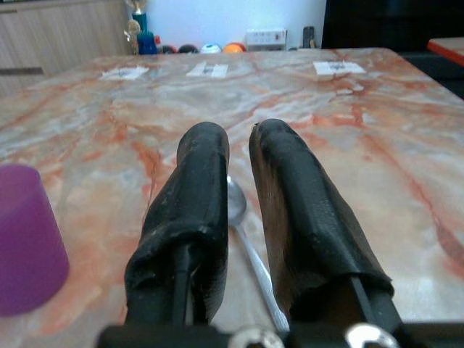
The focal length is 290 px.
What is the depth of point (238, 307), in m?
0.20
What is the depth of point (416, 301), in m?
0.19
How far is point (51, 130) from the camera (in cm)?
46.5
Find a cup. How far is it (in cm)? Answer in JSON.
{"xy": [25, 232], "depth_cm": 17.6}
